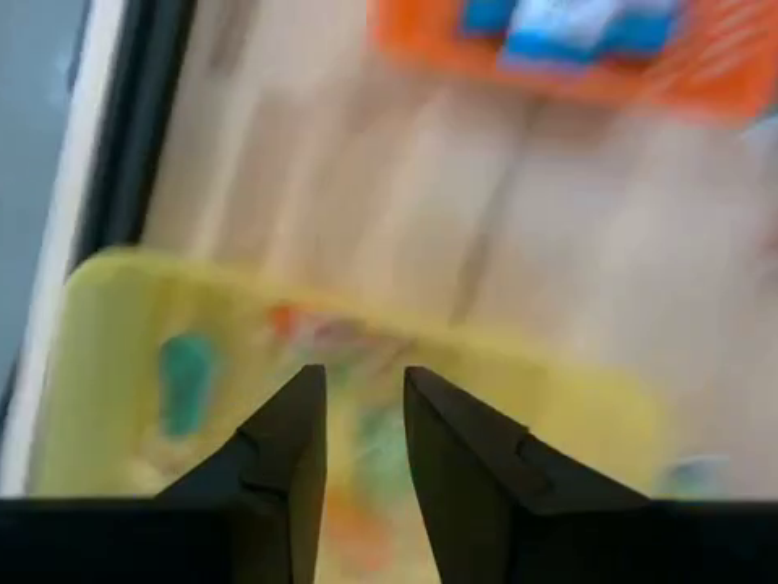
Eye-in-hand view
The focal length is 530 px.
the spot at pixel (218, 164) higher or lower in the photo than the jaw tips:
Higher.
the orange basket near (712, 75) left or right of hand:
Right.
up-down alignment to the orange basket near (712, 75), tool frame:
6.5 cm up.
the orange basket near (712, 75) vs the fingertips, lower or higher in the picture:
Higher.
